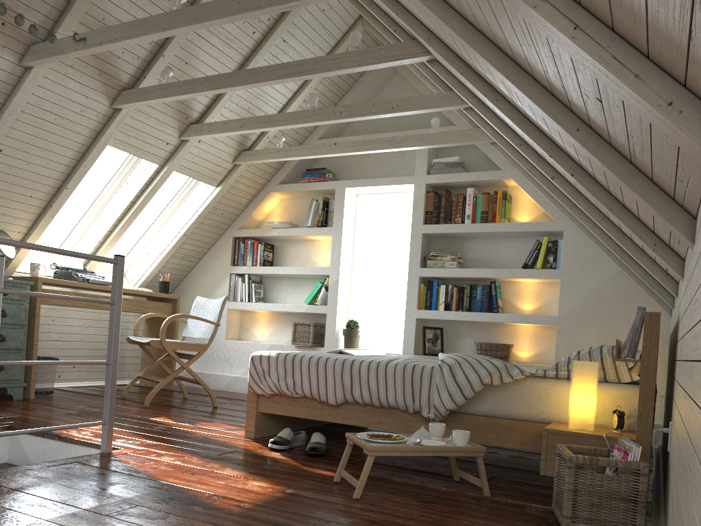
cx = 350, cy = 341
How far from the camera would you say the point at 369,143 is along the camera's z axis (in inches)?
167

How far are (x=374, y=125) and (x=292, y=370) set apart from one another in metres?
2.95

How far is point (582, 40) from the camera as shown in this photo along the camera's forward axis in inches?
32.0

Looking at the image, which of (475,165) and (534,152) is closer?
(534,152)

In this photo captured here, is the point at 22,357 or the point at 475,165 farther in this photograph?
the point at 475,165

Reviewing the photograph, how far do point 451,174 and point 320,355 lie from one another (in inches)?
87.8

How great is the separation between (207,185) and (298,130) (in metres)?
0.88

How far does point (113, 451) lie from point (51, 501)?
0.77 meters

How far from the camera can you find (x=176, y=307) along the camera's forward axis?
510 cm

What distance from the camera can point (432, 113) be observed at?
4827mm

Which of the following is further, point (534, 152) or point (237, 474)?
point (534, 152)

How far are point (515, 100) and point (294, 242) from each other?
143 inches

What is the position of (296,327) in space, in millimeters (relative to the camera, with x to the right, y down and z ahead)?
(-453, -120, 5076)

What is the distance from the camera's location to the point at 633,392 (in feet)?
7.50

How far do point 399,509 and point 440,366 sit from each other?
0.79 m

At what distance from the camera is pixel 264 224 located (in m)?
5.55

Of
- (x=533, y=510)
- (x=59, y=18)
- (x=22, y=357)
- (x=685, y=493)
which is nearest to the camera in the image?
(x=685, y=493)

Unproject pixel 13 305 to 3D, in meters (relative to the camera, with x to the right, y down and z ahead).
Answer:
(-2.12, -0.23, 3.78)

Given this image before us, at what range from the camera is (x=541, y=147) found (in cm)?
200

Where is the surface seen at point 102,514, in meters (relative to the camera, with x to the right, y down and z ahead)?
(-0.70, 0.49, 1.70)

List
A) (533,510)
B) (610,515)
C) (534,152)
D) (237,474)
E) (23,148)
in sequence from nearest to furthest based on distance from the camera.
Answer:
(610,515)
(533,510)
(237,474)
(534,152)
(23,148)

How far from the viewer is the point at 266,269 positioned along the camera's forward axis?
5.28 metres

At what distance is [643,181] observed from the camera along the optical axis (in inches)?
51.9
